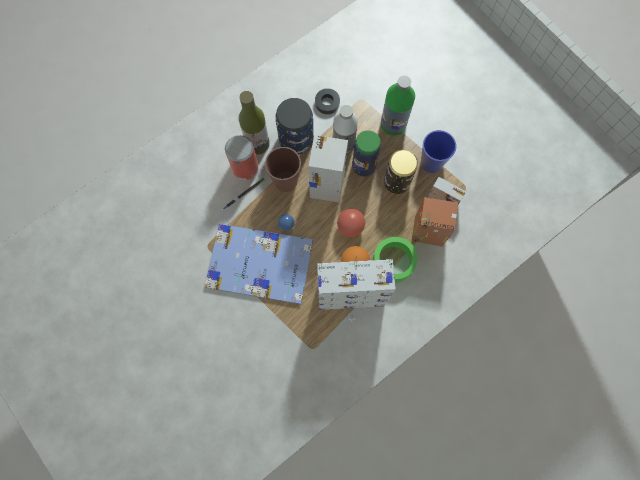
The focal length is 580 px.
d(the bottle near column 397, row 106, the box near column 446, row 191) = 0.2 m
